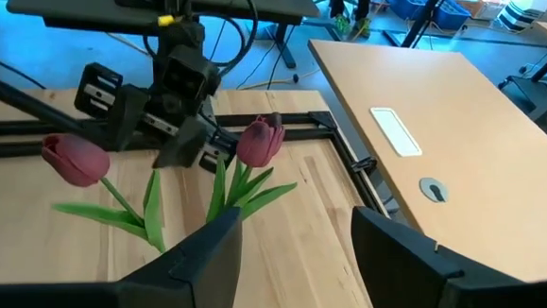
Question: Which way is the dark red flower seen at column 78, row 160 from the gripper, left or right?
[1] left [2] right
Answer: [1]

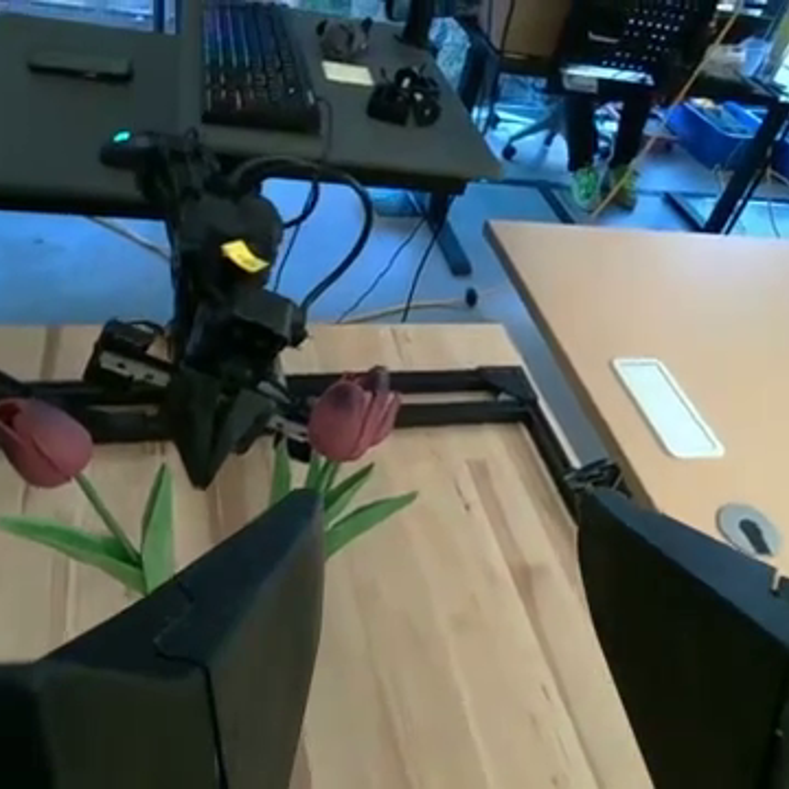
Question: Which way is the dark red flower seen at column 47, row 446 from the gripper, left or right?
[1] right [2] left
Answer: [2]

